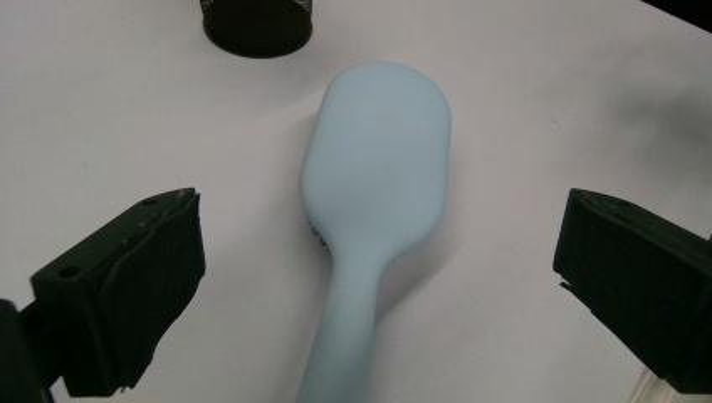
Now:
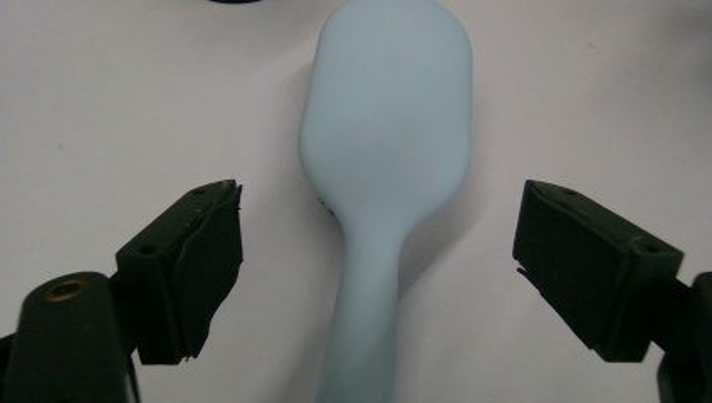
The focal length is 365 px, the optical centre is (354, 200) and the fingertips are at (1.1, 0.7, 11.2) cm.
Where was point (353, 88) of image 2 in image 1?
[351, 137]
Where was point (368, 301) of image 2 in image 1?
[349, 320]
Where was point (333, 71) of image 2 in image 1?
[335, 122]
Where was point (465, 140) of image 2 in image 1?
[441, 187]
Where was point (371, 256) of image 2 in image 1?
[355, 280]
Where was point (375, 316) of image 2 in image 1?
[354, 334]
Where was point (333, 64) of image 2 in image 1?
[336, 116]
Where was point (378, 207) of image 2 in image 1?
[364, 238]
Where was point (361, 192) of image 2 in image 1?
[351, 224]
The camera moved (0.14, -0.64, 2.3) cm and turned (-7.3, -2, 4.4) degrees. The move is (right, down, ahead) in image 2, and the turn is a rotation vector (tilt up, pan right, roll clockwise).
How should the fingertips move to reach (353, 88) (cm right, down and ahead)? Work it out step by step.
Match in image 1: (351, 137)
Lens distortion: small
With the camera's turn undone = (351, 137) rotated by (7.3, 2, -4.4) degrees = (357, 88)
Shift in x = 357 − 353 = 4 px, too small to triangulate
Estimated depth ≈ 14.9 cm
Right of the camera = (x − centre x) × depth / focal length = (353 − 354) × 14.9 / 365 = 0.0 cm
Down from the camera = (y − centre y) × depth / focal length = (88 − 200) × 14.9 / 365 = -4.6 cm
From the fingertips = (right, down, depth) − fingertips = (0.0, -4.6, 14.9) − (1.1, 0.7, 11.2) = (-1.1, -5.3, 3.7) cm
Would the fingertips close on that exact spot? no
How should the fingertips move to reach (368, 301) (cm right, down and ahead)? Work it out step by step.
Match in image 1: (349, 320)
Lens distortion: small
With the camera's turn undone = (349, 320) rotated by (7.3, 2, -4.4) degrees = (369, 270)
Shift in y = 270 − 301 = -31 px
Pixels from centre = 270 − 200 = 70 px
Depth = (focal length × move down − pixels from centre × move ahead) / shift = (365 × (-0.64) − 70 × 2.3) / (-31) = (-233.6 − 161) / (-31) = -394.6 / (-31) = 12.7 cm
Right of the camera = (x − centre x) × depth / focal length = (368 − 354) × 12.7 / 365 = 0.5 cm
Down from the camera = (y − centre y) × depth / focal length = (301 − 200) × 12.7 / 365 = 3.5 cm
From the fingertips = (right, down, depth) − fingertips = (0.5, 3.5, 12.7) − (1.1, 0.7, 11.2) = (-0.6, 2.8, 1.5) cm
Would the fingertips close on that exact spot? no
